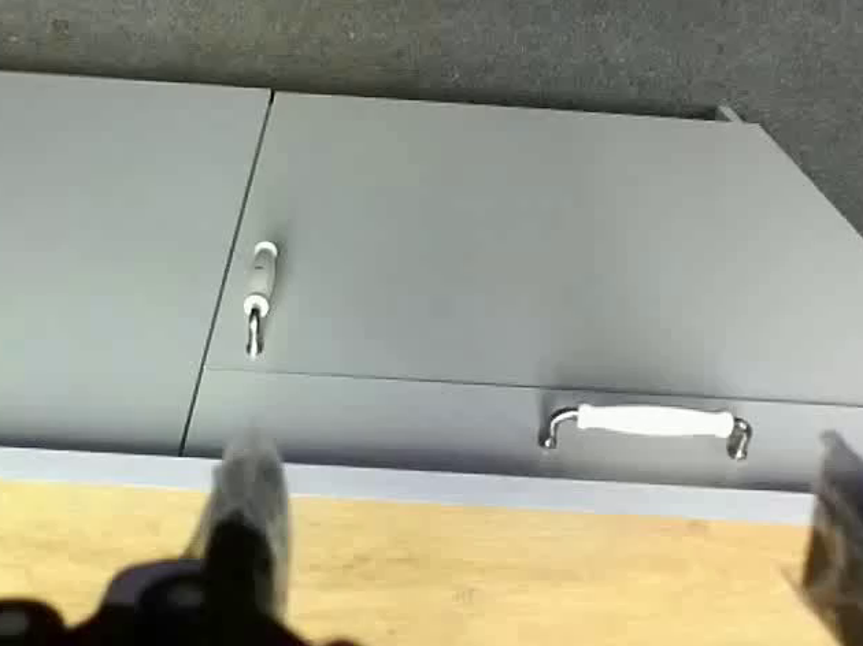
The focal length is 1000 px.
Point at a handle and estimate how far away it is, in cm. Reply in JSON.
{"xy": [651, 420], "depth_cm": 63.7}
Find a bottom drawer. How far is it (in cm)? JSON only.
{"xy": [340, 420], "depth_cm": 63.7}
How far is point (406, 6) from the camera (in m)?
1.047
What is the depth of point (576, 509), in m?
0.564
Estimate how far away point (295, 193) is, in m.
0.863
